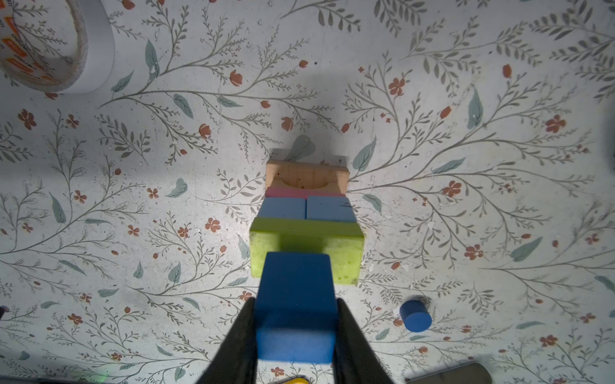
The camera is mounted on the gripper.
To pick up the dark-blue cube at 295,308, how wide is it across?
About 3.0 centimeters.
